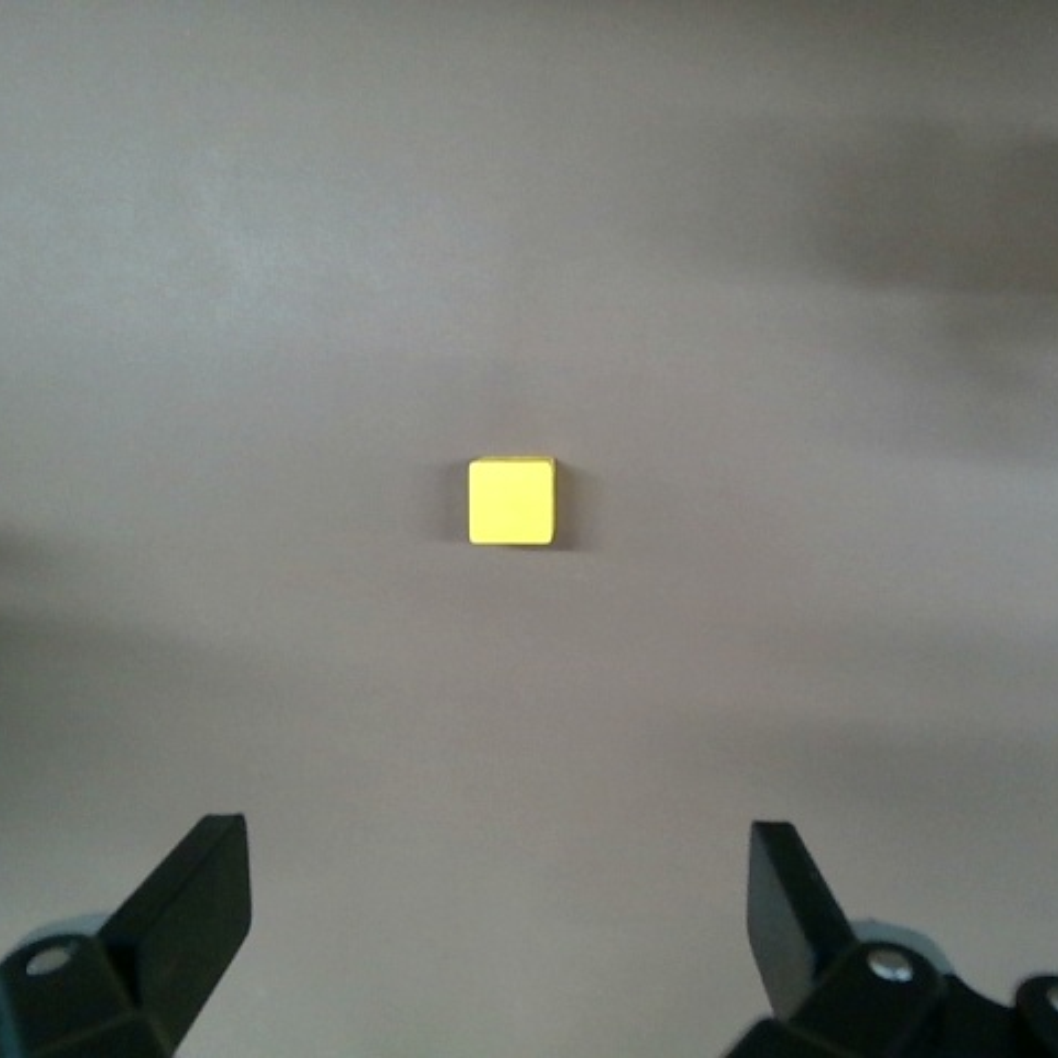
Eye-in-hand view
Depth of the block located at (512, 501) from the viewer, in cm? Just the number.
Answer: 51.2
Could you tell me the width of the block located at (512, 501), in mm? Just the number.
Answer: 56
